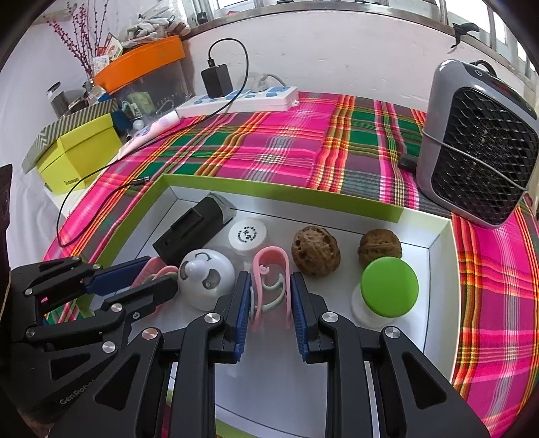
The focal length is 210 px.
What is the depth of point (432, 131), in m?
0.108
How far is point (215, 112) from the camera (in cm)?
32.4
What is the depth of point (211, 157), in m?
0.242
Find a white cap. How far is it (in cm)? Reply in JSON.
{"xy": [248, 235], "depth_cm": 13.6}
